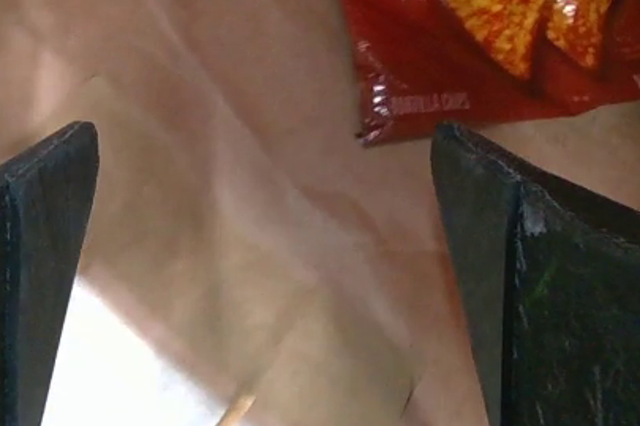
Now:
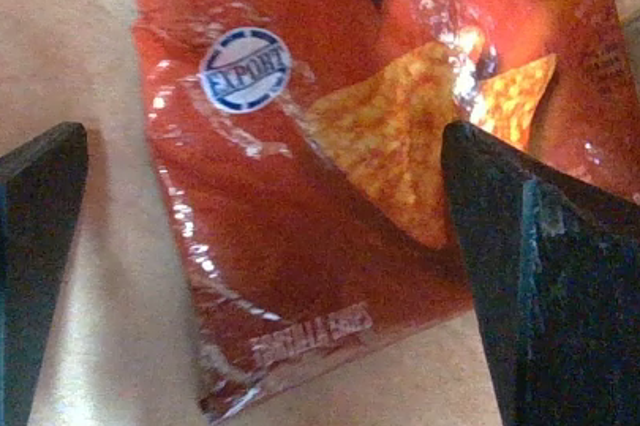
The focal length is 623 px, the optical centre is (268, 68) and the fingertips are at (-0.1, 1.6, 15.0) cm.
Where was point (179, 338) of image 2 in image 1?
[347, 95]
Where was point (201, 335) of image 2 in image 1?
[360, 93]
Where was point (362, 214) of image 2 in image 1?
[471, 48]
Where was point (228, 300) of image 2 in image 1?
[378, 74]
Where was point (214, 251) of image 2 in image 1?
[373, 47]
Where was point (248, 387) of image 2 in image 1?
[387, 126]
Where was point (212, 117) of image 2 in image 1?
out of view
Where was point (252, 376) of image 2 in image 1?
[389, 119]
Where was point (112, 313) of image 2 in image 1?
[308, 77]
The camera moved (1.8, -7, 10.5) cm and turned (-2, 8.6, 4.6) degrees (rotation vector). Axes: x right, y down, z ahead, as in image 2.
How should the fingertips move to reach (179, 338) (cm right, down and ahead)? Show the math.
Same point in image 1: (347, 95)
Lens distortion: small
Corrected for the turn = (347, 95) rotated by (2, -8.6, -4.6) degrees = (254, 70)
Parallax in y = 70 - 338 = -268 px
Pixels from centre = 70 - 68 = 2 px
Depth = (focal length * move down - pixels from centre * move ahead) / parallax = (623 * (-7) - 2 * 10.5) / (-268) = (-4361 - 21) / (-268) = -4382 / (-268) = 16.4 cm
Right of the camera = (x - centre x) * depth / focal length = (179 - 268) * 16.4 / 623 = -2.3 cm
Down from the camera = (y - centre y) * depth / focal length = (338 - 68) * 16.4 / 623 = 7.1 cm
From the fingertips = (right, down, depth) - fingertips = (-2.3, 7.1, 16.4) - (-0.1, 1.6, 15.0) = (-2.2, 5.5, 1.4) cm
Between the fingers? no
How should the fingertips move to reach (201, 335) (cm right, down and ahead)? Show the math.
Same point in image 1: (360, 93)
Lens distortion: small
Corrected for the turn = (360, 93) rotated by (2, -8.6, -4.6) degrees = (267, 67)
Parallax in y = 67 - 335 = -268 px
Pixels from centre = 67 - 68 = -1 px
Depth = (focal length * move down - pixels from centre * move ahead) / parallax = (623 * (-7) - (-1) * 10.5) / (-268) = (-4361 - (-10.5)) / (-268) = -4350.5 / (-268) = 16.2 cm
Right of the camera = (x - centre x) * depth / focal length = (201 - 268) * 16.2 / 623 = -1.7 cm
Down from the camera = (y - centre y) * depth / focal length = (335 - 68) * 16.2 / 623 = 6.9 cm
From the fingertips = (right, down, depth) - fingertips = (-1.7, 6.9, 16.2) - (-0.1, 1.6, 15.0) = (-1.6, 5.3, 1.2) cm
Between the fingers? no
